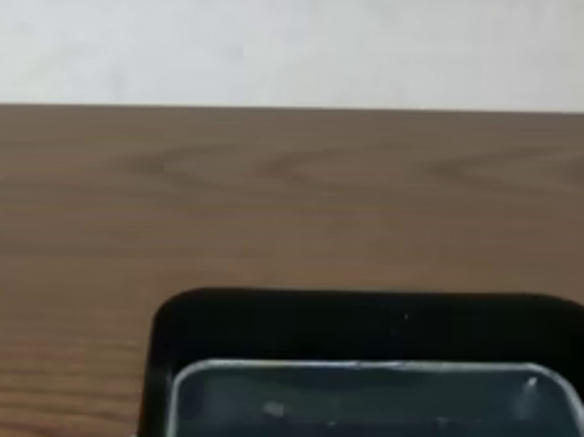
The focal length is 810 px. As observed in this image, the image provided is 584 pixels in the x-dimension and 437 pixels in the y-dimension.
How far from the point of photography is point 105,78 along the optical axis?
0.58 metres

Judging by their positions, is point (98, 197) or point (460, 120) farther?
point (460, 120)

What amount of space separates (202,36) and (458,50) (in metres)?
0.18

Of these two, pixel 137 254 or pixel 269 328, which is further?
pixel 137 254

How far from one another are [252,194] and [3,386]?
8.08 inches

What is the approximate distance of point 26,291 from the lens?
39.5 centimetres

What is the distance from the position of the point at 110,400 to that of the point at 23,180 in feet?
0.69

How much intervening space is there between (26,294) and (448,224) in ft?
0.79

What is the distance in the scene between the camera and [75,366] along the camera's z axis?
1.150 ft

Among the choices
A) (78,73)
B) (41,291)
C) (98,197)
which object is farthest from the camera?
(78,73)

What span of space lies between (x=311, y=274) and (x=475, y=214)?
0.12 meters

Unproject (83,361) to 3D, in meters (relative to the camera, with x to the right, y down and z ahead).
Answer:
(-0.093, 0.064, 0.354)

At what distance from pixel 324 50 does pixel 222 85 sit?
7.8 centimetres

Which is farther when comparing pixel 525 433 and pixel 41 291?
pixel 41 291

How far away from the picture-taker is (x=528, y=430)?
325 mm

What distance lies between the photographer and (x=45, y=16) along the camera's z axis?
0.56m

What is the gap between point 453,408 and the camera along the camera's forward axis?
1.096ft

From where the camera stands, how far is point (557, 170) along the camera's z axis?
547 mm

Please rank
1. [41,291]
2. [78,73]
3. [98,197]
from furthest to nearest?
[78,73] > [98,197] > [41,291]

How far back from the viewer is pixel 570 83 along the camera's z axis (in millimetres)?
616

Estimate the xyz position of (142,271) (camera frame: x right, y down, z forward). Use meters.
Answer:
(-0.078, 0.028, 0.417)

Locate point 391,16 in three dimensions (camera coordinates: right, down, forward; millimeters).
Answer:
(69, -143, 577)

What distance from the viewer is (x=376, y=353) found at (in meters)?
0.35
